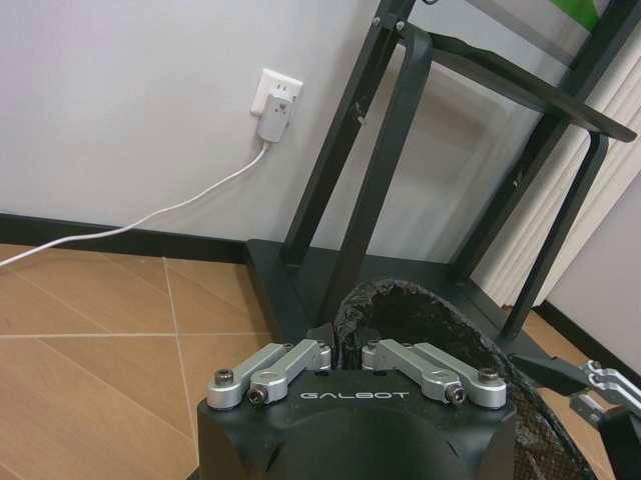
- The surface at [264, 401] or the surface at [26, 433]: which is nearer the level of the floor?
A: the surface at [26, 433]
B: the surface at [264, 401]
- A: the surface at [26, 433]
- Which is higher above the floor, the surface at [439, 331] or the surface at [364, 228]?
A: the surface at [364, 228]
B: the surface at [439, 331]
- B: the surface at [439, 331]
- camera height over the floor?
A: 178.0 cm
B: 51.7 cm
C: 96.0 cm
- B: 51.7 cm
